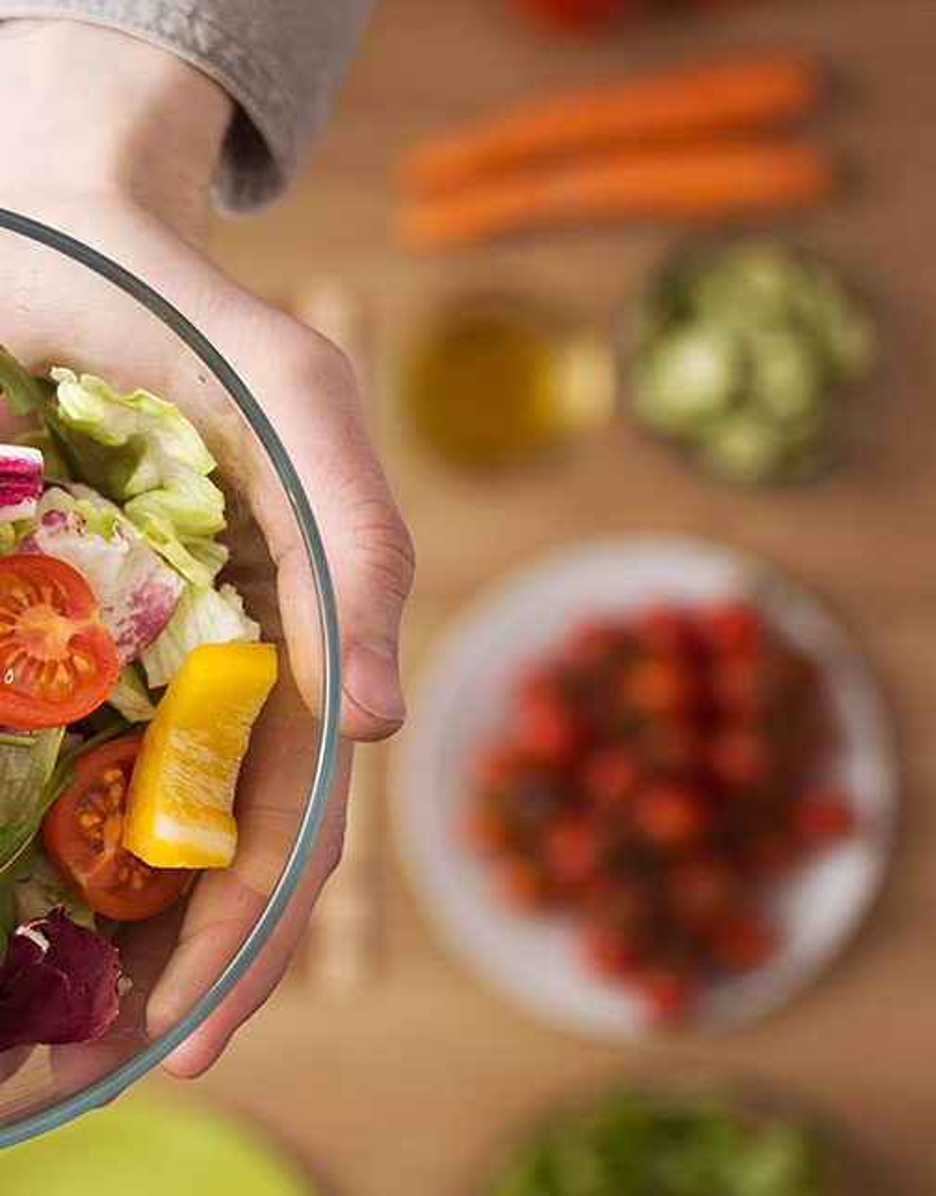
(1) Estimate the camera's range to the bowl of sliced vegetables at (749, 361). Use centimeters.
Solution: about 91.0 cm
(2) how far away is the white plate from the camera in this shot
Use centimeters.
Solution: about 93.7 cm
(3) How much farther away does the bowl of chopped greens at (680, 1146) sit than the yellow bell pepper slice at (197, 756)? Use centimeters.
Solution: about 37.1 cm
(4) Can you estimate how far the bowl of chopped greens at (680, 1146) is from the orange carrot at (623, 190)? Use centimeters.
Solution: about 45.5 cm
